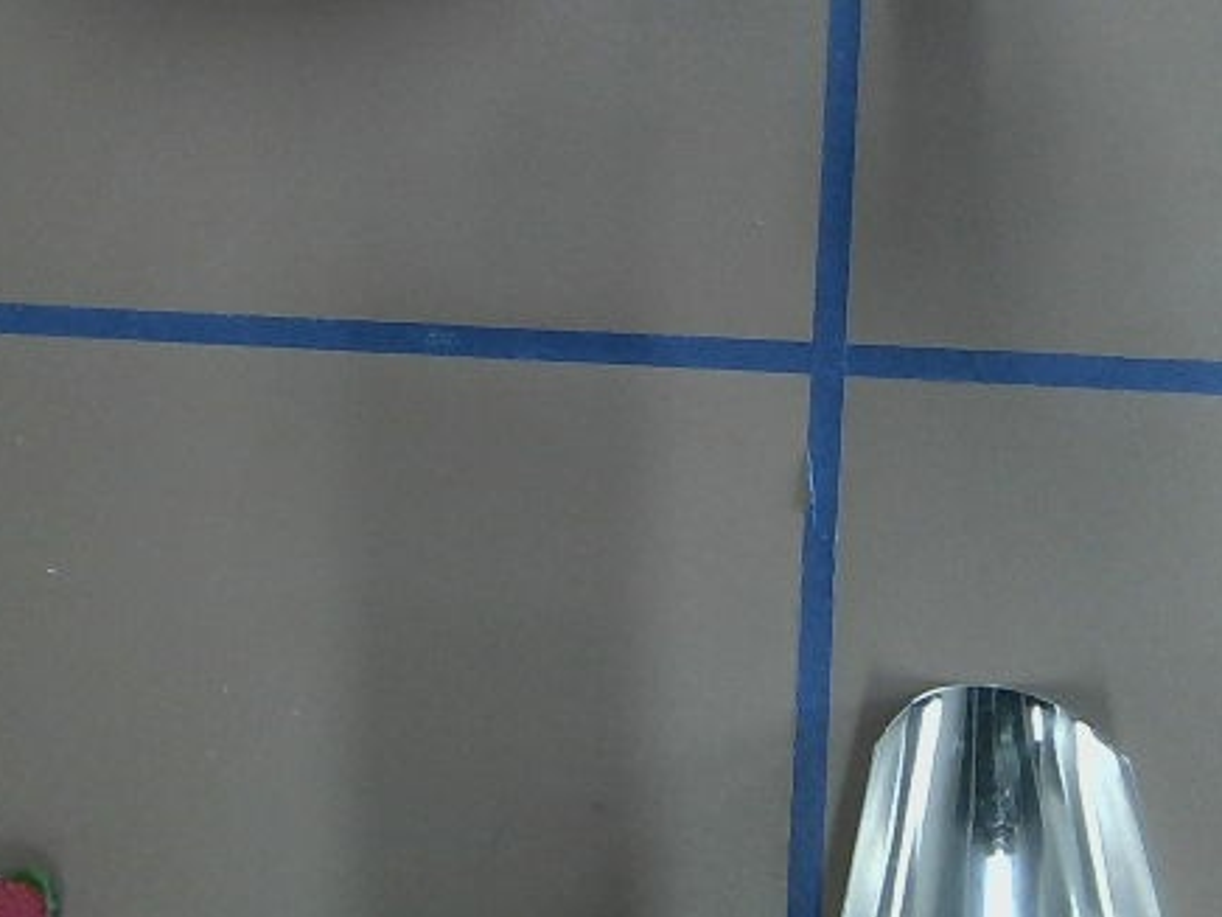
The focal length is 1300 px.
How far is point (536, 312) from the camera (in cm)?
41.0
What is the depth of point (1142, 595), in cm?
38.7
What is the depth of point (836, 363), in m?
0.401
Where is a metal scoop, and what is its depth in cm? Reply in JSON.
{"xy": [1004, 865], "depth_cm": 36.7}
